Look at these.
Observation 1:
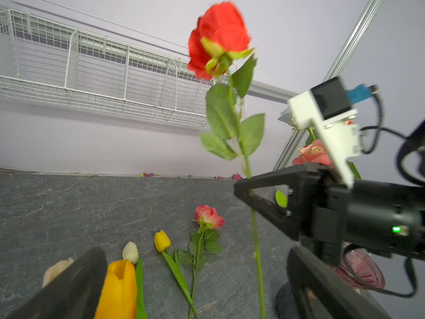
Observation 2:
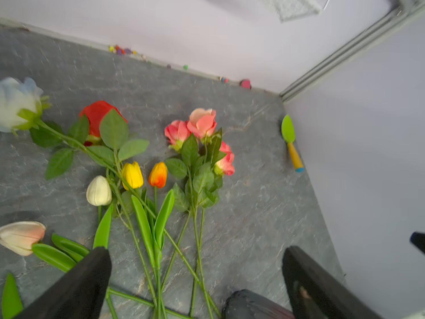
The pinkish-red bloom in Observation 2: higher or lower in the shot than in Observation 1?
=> Higher.
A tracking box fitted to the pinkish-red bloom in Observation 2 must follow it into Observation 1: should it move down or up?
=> Down.
